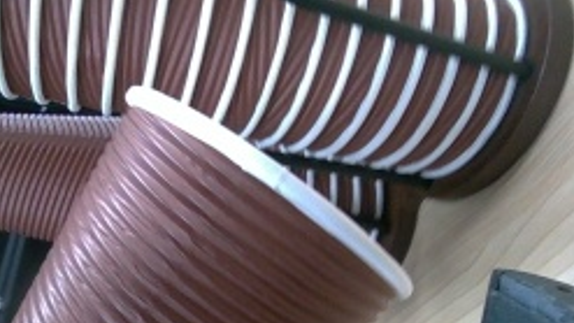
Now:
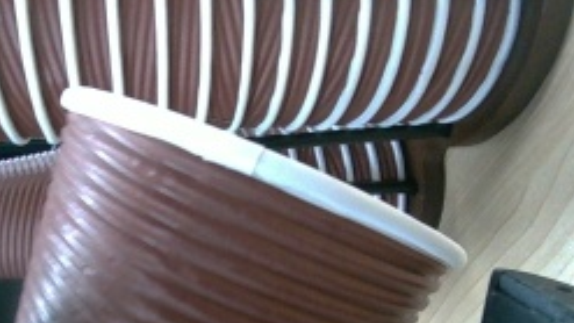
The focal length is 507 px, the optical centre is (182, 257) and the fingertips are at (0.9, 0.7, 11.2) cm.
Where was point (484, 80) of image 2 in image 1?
[469, 147]
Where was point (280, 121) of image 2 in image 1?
[285, 140]
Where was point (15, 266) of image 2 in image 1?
[3, 217]
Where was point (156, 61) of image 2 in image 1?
[190, 59]
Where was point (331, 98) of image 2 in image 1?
[335, 131]
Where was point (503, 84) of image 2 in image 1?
[484, 155]
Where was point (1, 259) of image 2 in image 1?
out of view
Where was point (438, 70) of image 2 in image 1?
[433, 129]
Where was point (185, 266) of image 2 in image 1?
[207, 244]
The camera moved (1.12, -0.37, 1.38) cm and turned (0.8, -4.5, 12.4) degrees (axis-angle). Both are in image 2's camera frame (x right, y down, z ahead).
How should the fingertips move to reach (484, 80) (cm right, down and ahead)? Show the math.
In image 1: (469, 147)
Lens distortion: small
Without the rotation = (469, 147) rotated by (-0.8, 4.5, -12.4) degrees = (491, 83)
Shift in x = 491 - 484 = 7 px, too small to triangulate
Depth ~ 19.1 cm
Right of the camera = (x - centre x) * depth / focal length = (484 - 182) * 19.1 / 507 = 11.4 cm
Down from the camera = (y - centre y) * depth / focal length = (80 - 257) * 19.1 / 507 = -6.7 cm
From the fingertips = (right, down, depth) - fingertips = (11.4, -6.7, 19.1) - (0.9, 0.7, 11.2) = (10.5, -7.4, 7.9) cm
Between the fingers? no
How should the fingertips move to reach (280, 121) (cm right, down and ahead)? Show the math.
In image 1: (285, 140)
Lens distortion: small
Without the rotation = (285, 140) rotated by (-0.8, 4.5, -12.4) degrees = (299, 121)
Shift in x = 299 - 280 = 19 px
Pixels from centre = 299 - 182 = 117 px
Depth = (focal length * move right - pixels from centre * move ahead) / shift = (507 * 1.12 - 117 * 1.38) / 19 = (567.84 - 161.46) / 19 = 406.38 / 19 = 21.4 cm
Right of the camera = (x - centre x) * depth / focal length = (280 - 182) * 21.4 / 507 = 4.1 cm
Down from the camera = (y - centre y) * depth / focal length = (121 - 257) * 21.4 / 507 = -5.7 cm
From the fingertips = (right, down, depth) - fingertips = (4.1, -5.7, 21.4) - (0.9, 0.7, 11.2) = (3.2, -6.4, 10.2) cm
Between the fingers? no
